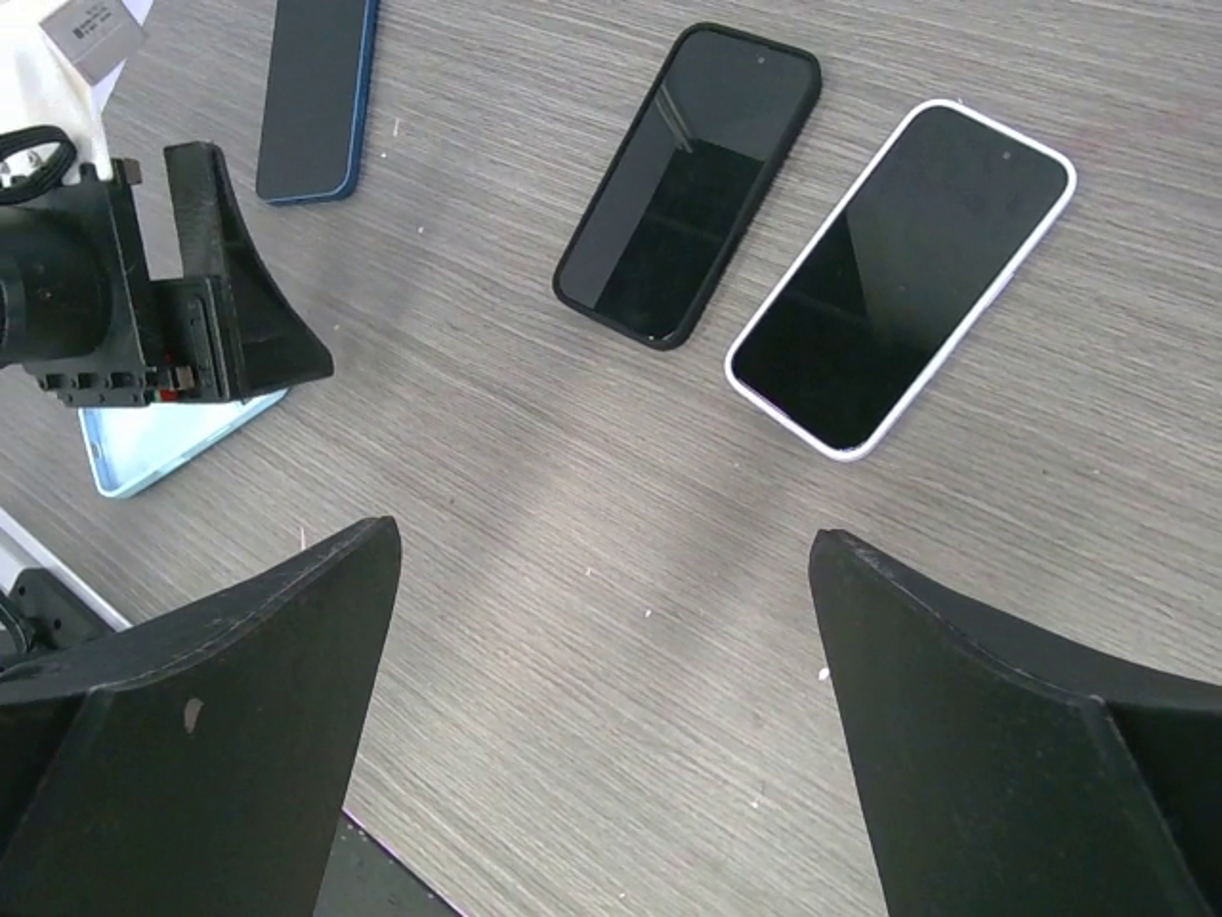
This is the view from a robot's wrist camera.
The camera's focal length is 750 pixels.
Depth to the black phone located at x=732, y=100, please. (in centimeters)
approximately 34.5 centimeters
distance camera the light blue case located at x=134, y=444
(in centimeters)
approximately 45.6 centimeters
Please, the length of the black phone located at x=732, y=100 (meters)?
approximately 0.149 meters
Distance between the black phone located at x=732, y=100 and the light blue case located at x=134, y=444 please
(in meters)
approximately 0.400 meters
